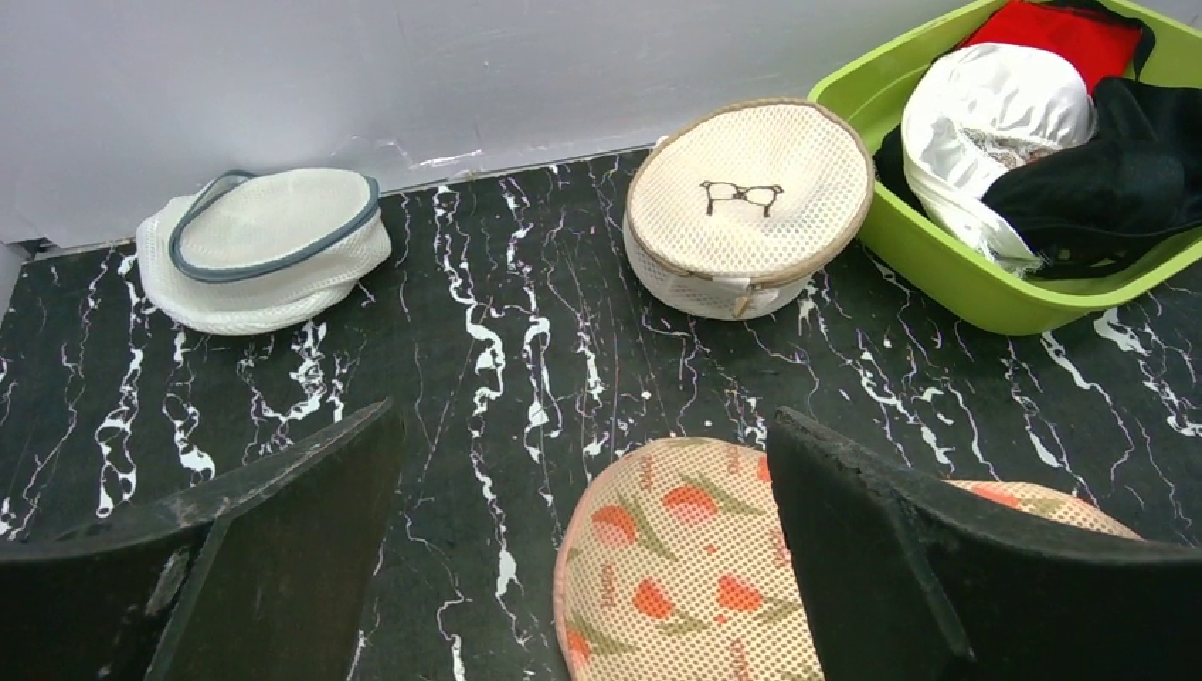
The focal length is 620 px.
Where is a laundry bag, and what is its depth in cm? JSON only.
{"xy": [749, 199], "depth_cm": 41.1}
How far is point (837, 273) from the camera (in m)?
0.497
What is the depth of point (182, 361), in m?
0.477
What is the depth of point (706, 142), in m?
0.450
